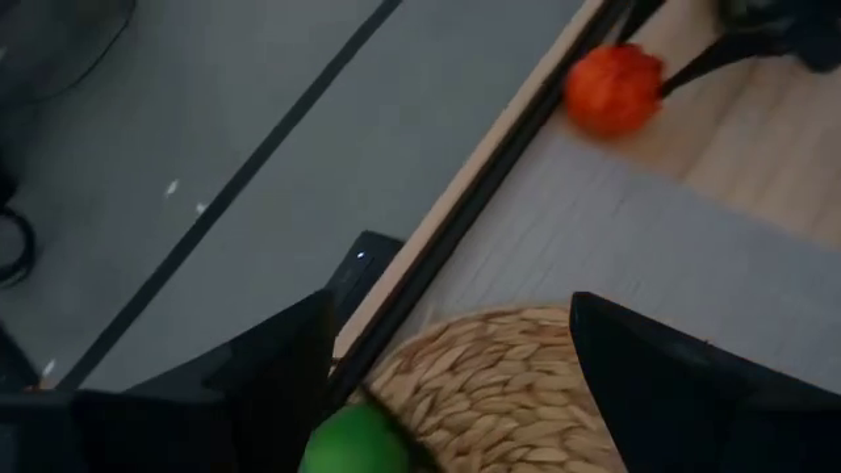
Need depth of the red fruit from the camera. Tell me briefly.
Answer:
346mm from the camera.
Edge to edge, how wide is the red fruit? Tell me briefly.
Answer:
About 75mm, judging by the image.
